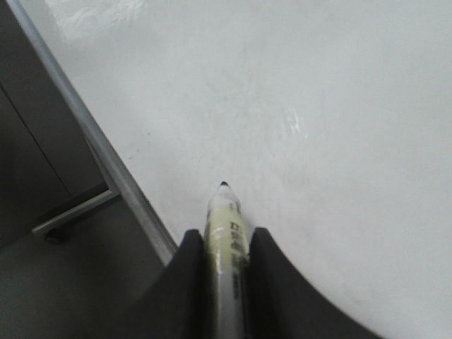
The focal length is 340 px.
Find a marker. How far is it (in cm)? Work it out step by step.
Location: (224, 236)
Endpoints: (207, 261), (246, 259)
Size in pixels = sqrt((246 - 207)^2 + (261 - 259)^2) = 39 px
Actual size: about 1.1 cm
Depth = focal length * actual size / size in pixels = 340 * 1.1 / 39 = 9.6 cm
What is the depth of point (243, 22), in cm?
26.9
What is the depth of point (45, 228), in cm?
127.5
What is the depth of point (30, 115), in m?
0.931
